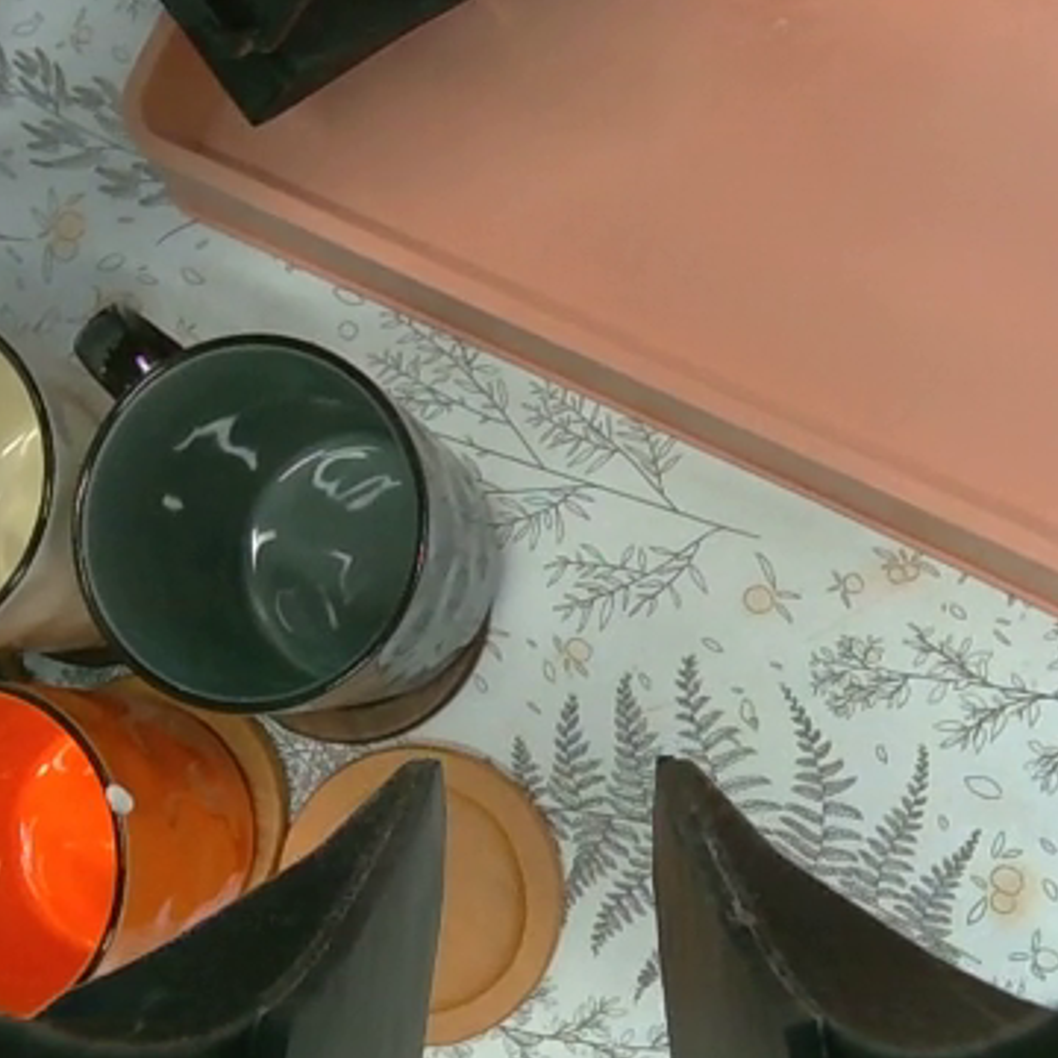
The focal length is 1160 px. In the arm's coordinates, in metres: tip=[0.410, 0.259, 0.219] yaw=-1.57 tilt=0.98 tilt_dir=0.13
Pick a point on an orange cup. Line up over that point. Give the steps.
Orange cup: pixel (19, 841)
Going straight down, the gripper lands at: (682, 766)
Error right in the image ≈ -0.203 m
Error up in the image ≈ -0.025 m
Image right, in the arm's axes = (cos(yaw), sin(yaw)) = (cos(-1.57), sin(-1.57)) = (0.001, -1.000)
Image up, in the arm's axes = (-sin(yaw), cos(yaw)) = (1.000, 0.001)
Move = error right * image right + error up * image up = -0.203 * (0.001, -1.000) + (-0.025) * (1.000, 0.001) = (-0.025, 0.203) m
Target = tip + move = (0.410, 0.259) + (-0.025, 0.203) = (0.385, 0.462) m
Distance to move = sqrt((-0.025)^2 + 0.203^2) = 0.205 m
Lined up to begin with (within 0.02 m)? 0.205 >= 0.02, so no
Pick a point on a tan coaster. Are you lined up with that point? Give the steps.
Tan coaster: pixel (504, 909)
Going straight down, the gripper lands at: (682, 766)
Error right in the image ≈ -0.053 m
Error up in the image ≈ -0.043 m
Image right, in the arm's axes = (cos(yaw), sin(yaw)) = (cos(-1.57), sin(-1.57)) = (0.001, -1.000)
Image up, in the arm's axes = (-sin(yaw), cos(yaw)) = (1.000, 0.001)
Move = error right * image right + error up * image up = -0.053 * (0.001, -1.000) + (-0.043) * (1.000, 0.001) = (-0.043, 0.053) m
Target = tip + move = (0.410, 0.259) + (-0.043, 0.053) = (0.367, 0.312) m
Distance to move = sqrt((-0.043)^2 + 0.053^2) = 0.068 m
Lined up (within 0.02 m)? 0.068 >= 0.02, so no
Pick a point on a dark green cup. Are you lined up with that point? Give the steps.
Dark green cup: pixel (286, 551)
Going straight down, the gripper lands at: (682, 766)
Error right in the image ≈ -0.121 m
Error up in the image ≈ 0.065 m
Image right, in the arm's axes = (cos(yaw), sin(yaw)) = (cos(-1.57), sin(-1.57)) = (0.001, -1.000)
Image up, in the arm's axes = (-sin(yaw), cos(yaw)) = (1.000, 0.001)
Move = error right * image right + error up * image up = -0.121 * (0.001, -1.000) + 0.065 * (1.000, 0.001) = (0.065, 0.121) m
Target = tip + move = (0.410, 0.259) + (0.065, 0.121) = (0.475, 0.380) m
Distance to move = sqrt(0.065^2 + 0.121^2) = 0.137 m
Lined up (within 0.02 m)? 0.137 >= 0.02, so no
